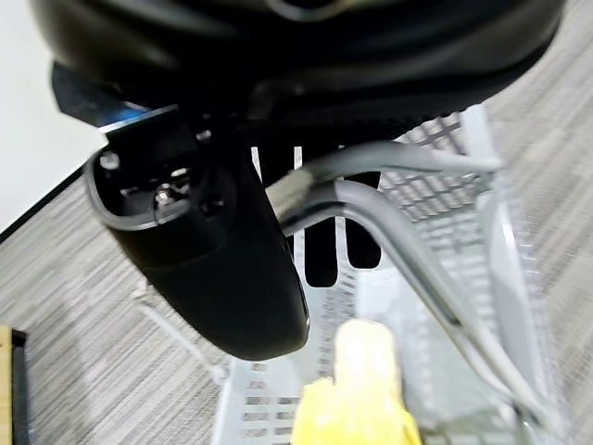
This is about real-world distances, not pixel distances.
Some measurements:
how far apart point column 498, row 101 and point column 562, row 294

My estimate is 60.0 cm.

how far past point column 149, row 210 is point column 20, row 157, depth-wise

Close to 134.1 cm.

For this image, determine the depth of point column 543, row 400.

Estimated at 18.2 cm.

In three-dimensional space, how far apart are point column 511, row 92 and point column 149, row 210?

roughly 109.8 cm

Work out how far point column 562, row 294 is from the camera's viewpoint.

Roughly 51.4 cm.

Out of point column 498, row 101 and point column 231, row 317, which is closer in?

Point column 231, row 317 is closer to the camera.

Tell me how far into the scene point column 511, row 92 sits, measured from the camera.

Around 82.3 cm.

